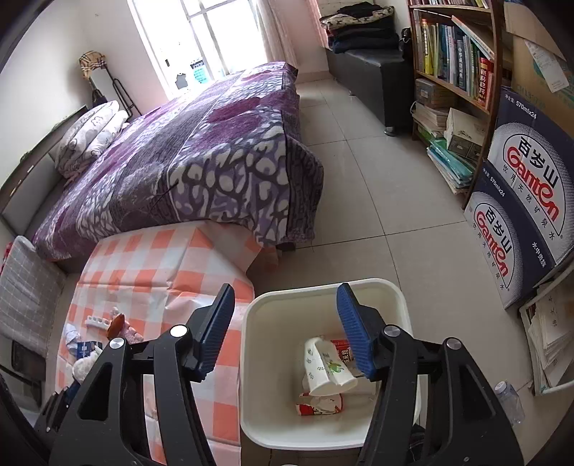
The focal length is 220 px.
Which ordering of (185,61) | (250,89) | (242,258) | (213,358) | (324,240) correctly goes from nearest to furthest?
(213,358) → (242,258) → (324,240) → (250,89) → (185,61)

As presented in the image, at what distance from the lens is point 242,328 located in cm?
28.3

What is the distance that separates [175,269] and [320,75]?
2.294 m

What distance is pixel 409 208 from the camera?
0.662 metres

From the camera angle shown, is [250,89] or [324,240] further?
[250,89]

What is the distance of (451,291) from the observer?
1.512ft

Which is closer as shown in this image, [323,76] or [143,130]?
[143,130]

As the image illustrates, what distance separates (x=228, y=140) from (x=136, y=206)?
0.300m

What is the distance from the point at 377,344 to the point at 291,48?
7.613 ft

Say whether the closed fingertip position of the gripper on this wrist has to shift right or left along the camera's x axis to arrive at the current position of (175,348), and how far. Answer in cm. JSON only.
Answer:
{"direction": "left", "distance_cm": 3.9}

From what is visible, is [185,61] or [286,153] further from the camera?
[185,61]

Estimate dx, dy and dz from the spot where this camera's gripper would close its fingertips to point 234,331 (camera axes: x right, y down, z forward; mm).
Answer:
(-76, 102, 158)

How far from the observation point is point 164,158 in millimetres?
512

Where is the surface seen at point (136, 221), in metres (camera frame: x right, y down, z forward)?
(-0.417, -0.034, 0.508)

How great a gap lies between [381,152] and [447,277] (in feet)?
2.033

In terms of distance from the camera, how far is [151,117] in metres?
1.226

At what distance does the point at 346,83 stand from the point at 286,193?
144.0 cm

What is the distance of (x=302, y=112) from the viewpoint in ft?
4.416

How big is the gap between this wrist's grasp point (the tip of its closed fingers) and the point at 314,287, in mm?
177

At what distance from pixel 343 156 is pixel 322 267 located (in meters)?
0.557

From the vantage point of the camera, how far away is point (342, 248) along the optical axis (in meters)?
0.634

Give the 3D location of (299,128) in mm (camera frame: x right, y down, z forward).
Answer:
(34, -305, 591)

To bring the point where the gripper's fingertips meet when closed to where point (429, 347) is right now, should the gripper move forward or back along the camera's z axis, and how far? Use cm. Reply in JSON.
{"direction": "back", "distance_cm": 6.5}

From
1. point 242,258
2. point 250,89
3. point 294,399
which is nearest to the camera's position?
point 294,399

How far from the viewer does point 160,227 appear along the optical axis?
1.594ft

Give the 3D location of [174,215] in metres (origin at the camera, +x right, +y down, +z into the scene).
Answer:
(-0.272, -0.046, 0.486)

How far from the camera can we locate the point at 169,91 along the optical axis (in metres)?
1.905
